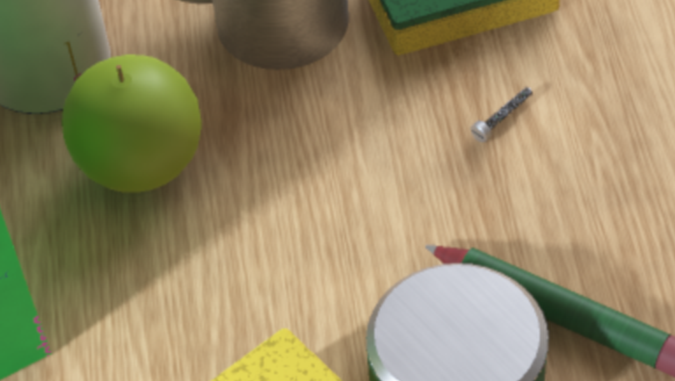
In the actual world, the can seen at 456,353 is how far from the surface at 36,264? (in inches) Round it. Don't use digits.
Nine inches.

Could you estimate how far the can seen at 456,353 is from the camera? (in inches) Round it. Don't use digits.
Thirty inches.

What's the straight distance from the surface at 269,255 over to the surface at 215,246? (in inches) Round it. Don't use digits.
One inch.

